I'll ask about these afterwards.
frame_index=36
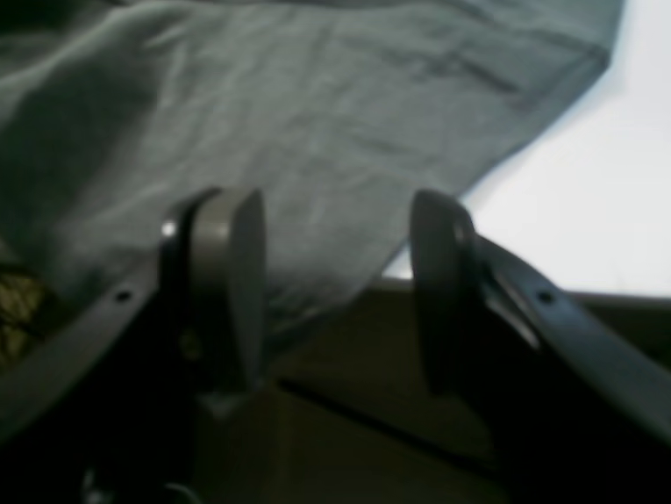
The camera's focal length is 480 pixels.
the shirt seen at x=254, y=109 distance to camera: 0.148 metres
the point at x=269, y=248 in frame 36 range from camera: 0.128 metres
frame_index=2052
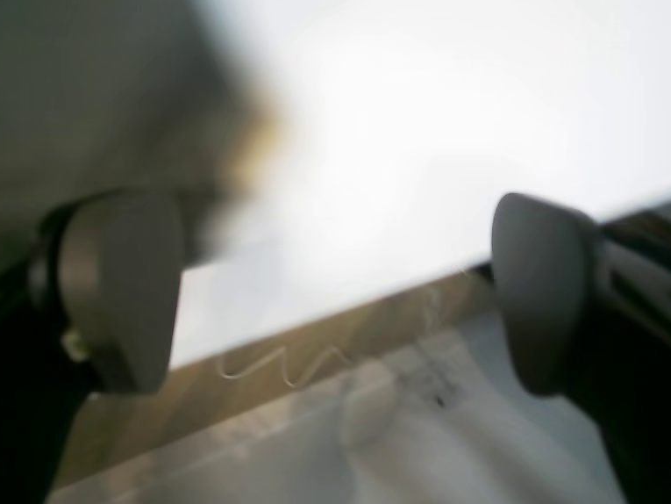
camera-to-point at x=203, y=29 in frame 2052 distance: 0.147 metres
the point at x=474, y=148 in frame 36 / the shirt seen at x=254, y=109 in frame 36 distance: 0.071 metres
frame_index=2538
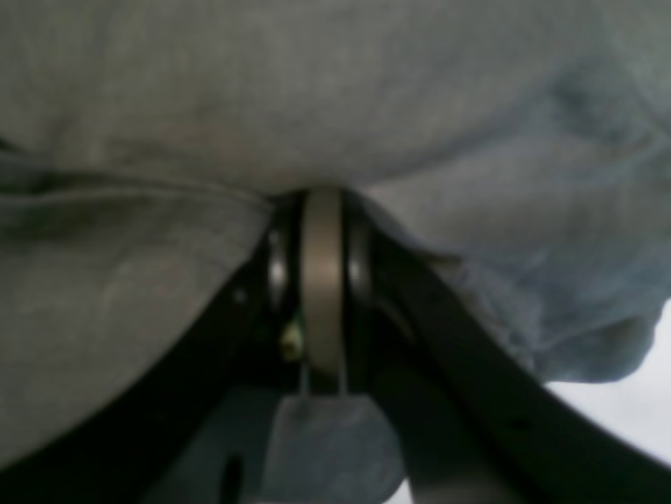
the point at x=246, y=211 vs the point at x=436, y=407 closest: the point at x=436, y=407
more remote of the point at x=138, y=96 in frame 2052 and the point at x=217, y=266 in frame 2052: the point at x=217, y=266 in frame 2052
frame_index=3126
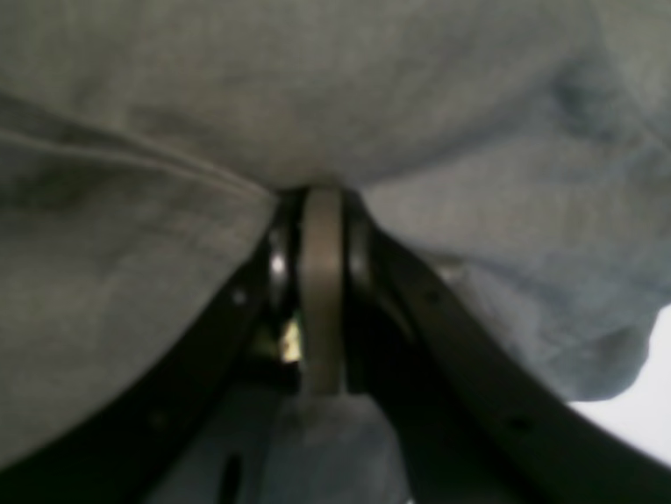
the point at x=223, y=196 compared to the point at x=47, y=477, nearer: the point at x=47, y=477
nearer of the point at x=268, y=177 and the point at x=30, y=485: the point at x=30, y=485
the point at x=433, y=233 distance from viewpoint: 0.123 metres
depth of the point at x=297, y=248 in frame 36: 0.129 metres
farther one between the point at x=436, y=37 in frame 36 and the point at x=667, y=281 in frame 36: the point at x=436, y=37 in frame 36
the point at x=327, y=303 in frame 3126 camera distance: 0.095 metres
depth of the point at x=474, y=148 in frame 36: 0.156 metres
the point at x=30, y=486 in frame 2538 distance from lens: 0.048 metres
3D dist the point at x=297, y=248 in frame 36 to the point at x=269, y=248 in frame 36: 0.007 metres
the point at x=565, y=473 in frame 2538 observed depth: 0.052 metres
